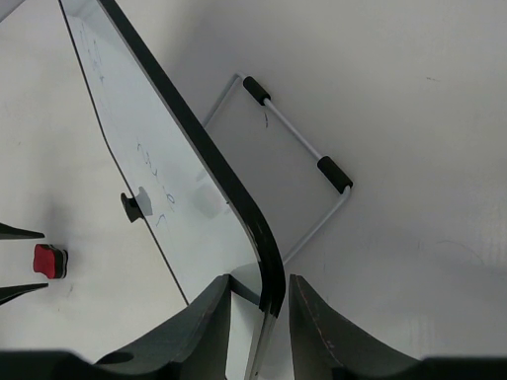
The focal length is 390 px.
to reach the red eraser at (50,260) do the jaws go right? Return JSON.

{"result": false}

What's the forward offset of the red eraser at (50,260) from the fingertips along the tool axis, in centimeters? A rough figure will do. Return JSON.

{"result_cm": 21}

